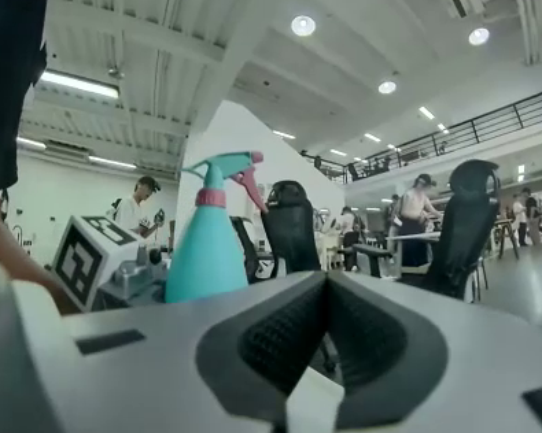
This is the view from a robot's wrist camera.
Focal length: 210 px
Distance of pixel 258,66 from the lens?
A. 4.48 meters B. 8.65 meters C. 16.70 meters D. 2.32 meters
A
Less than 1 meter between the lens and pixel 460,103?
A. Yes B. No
B
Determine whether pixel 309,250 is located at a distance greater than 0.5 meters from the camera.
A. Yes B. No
A
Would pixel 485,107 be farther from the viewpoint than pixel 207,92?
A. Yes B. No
A
